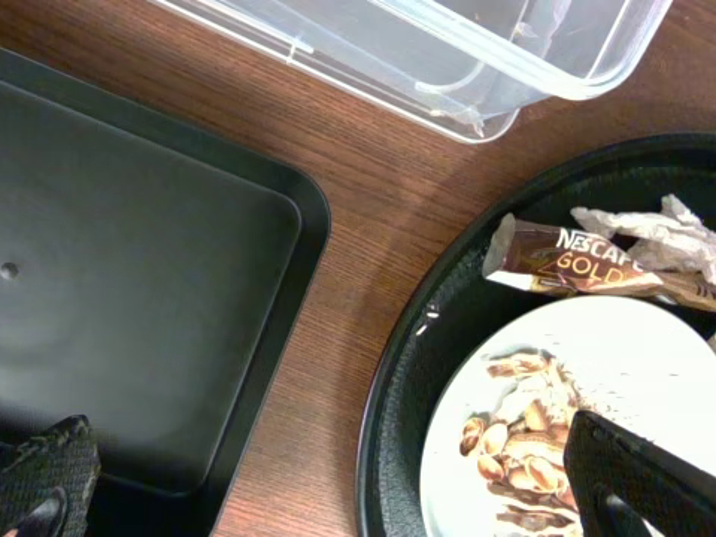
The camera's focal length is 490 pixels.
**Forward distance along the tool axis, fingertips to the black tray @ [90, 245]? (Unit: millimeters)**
About 147 millimeters

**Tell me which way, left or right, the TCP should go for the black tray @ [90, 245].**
Left

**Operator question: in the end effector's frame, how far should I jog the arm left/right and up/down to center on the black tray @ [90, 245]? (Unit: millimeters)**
120 millimeters left; 22 millimeters down

